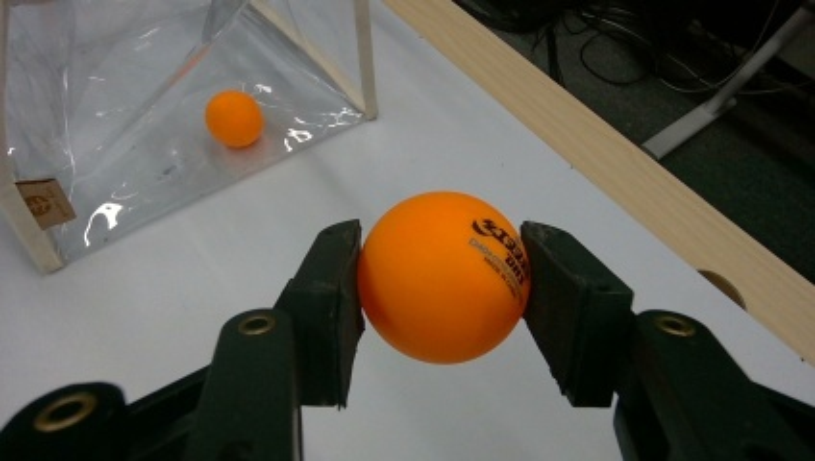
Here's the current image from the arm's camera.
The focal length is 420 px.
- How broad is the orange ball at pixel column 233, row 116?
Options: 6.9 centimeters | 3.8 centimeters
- 3.8 centimeters
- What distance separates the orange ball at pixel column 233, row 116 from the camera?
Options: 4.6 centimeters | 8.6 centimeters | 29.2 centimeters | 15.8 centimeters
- 29.2 centimeters
